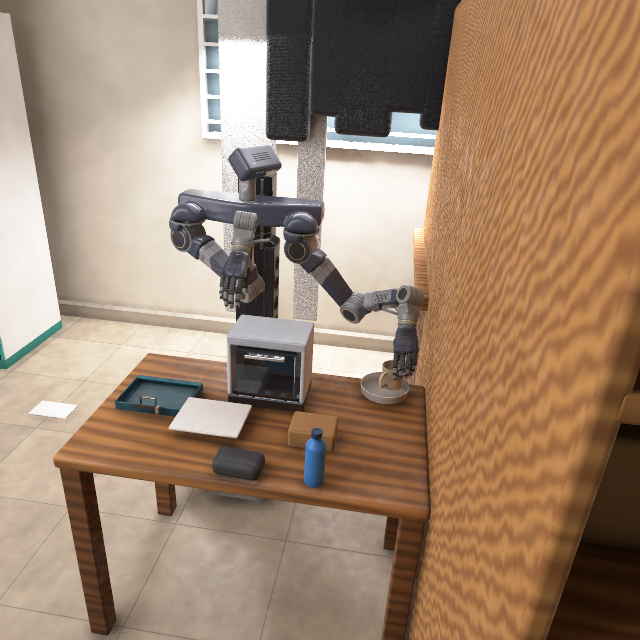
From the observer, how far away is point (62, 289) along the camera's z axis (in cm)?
383.2

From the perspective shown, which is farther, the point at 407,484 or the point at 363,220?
the point at 363,220

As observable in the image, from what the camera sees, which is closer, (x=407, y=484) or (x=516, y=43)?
(x=516, y=43)

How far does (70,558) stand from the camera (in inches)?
79.43

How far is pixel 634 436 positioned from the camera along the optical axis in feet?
2.233

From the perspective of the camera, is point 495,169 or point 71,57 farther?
point 71,57

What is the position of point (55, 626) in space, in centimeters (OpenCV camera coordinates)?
(-86.0, 99.7, 177.8)

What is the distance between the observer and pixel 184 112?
3203 mm

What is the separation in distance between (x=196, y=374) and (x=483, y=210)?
115.9cm

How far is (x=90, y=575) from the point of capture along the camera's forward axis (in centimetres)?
164.2

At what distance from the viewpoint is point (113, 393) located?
5.682 ft

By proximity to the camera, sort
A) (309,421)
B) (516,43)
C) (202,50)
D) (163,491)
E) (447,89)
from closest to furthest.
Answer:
1. (516,43)
2. (309,421)
3. (163,491)
4. (447,89)
5. (202,50)

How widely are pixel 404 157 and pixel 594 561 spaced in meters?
2.718

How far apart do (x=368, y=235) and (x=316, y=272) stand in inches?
58.27

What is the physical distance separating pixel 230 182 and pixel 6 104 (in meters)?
1.263

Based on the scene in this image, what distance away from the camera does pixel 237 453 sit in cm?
142.3

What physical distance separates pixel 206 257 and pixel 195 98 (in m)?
1.641

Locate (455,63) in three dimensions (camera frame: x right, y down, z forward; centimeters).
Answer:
(51.5, -97.6, 207.9)

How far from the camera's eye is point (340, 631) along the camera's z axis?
1.812m

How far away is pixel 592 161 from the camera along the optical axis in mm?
492

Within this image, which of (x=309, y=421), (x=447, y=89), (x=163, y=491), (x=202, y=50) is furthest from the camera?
(x=202, y=50)

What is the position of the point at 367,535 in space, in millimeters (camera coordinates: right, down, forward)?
(190, 862, 2187)

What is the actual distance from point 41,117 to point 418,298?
9.277 feet
